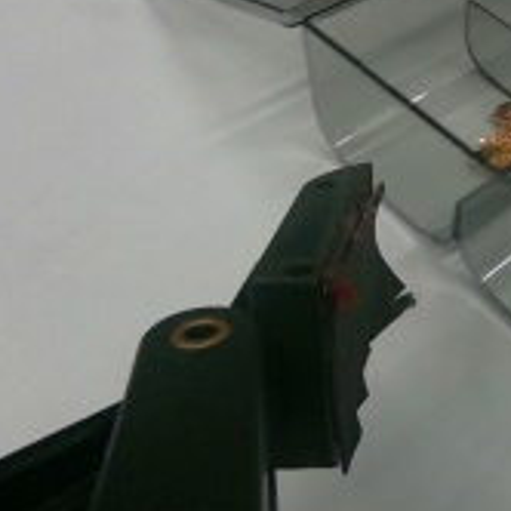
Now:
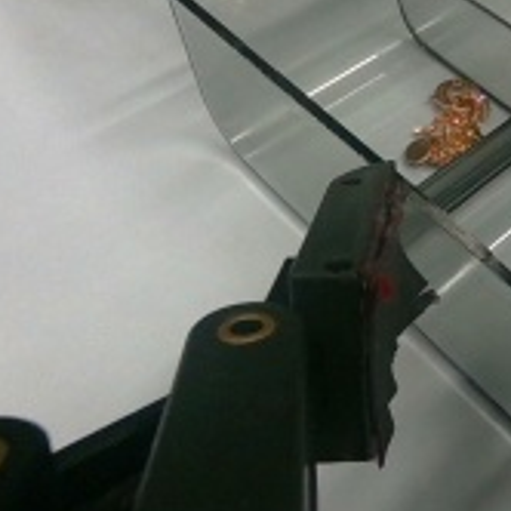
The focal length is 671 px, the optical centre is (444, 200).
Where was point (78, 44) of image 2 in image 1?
[205, 67]
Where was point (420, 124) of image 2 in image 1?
[484, 136]
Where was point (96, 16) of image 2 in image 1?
[218, 45]
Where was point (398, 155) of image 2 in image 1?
[466, 160]
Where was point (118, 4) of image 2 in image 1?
[234, 36]
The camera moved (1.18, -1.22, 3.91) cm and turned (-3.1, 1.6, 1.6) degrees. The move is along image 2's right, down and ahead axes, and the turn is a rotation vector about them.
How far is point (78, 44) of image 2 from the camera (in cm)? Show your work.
Same point in image 1: (205, 67)
Lens distortion: small
With the camera's turn undone = (205, 67) rotated by (3.1, -1.6, -1.6) degrees = (176, 34)
Disparity in x = 176 - 78 = 98 px
Pixels from centre = 176 - 444 = -268 px
Depth = (focal length × move right - pixels from centre × move ahead) / disparity = (671 × 1.18 - (-268) × 3.91) / 98 = (791.78 - (-1047.88)) / 98 = 1839.66 / 98 = 18.8 cm
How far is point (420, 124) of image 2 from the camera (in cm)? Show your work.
Same point in image 1: (484, 136)
Lens distortion: small
With the camera's turn undone = (484, 136) rotated by (3.1, -1.6, -1.6) degrees = (463, 98)
Disparity in x = 463 - 420 = 43 px
Pixels from centre = 463 - 444 = 19 px
Depth = (focal length × move right - pixels from centre × move ahead) / disparity = (671 × 1.18 - 19 × 3.91) / 43 = (791.78 - 74.29) / 43 = 717.49 / 43 = 16.7 cm
